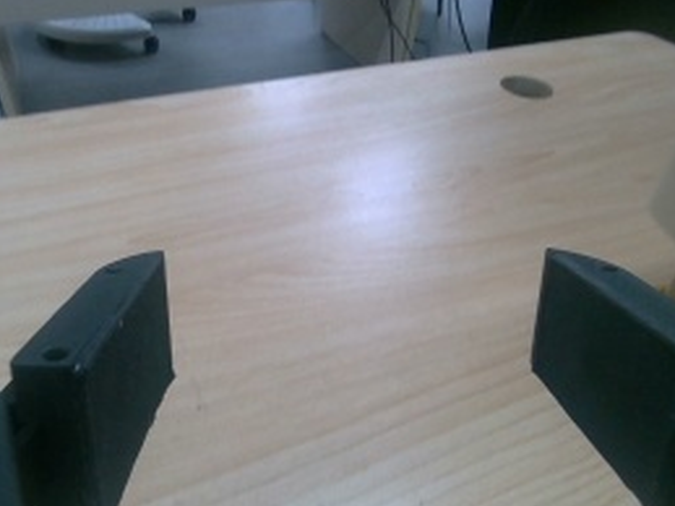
<question>Tell me the distance between the spot at [123, 84] and the spot at [233, 71].
Options: 0.14 m | 0.22 m | 0.35 m | 0.55 m</question>
<answer>0.35 m</answer>
<question>Tell me the distance between the spot at [168, 92] and the spot at [272, 303].
Options: 0.98 m | 2.45 m | 1.55 m</question>
<answer>1.55 m</answer>
<question>Tell me the distance between the spot at [522, 212] and the spot at [373, 37].
Options: 1.56 m | 0.78 m</question>
<answer>1.56 m</answer>
<question>For this image, determine the depth of the spot at [272, 303].
Options: 0.63 m | 0.30 m</question>
<answer>0.30 m</answer>
<question>Estimate depth: the spot at [233, 71].
Options: 3.40 m | 1.82 m | 0.98 m | 6.36 m</question>
<answer>1.82 m</answer>
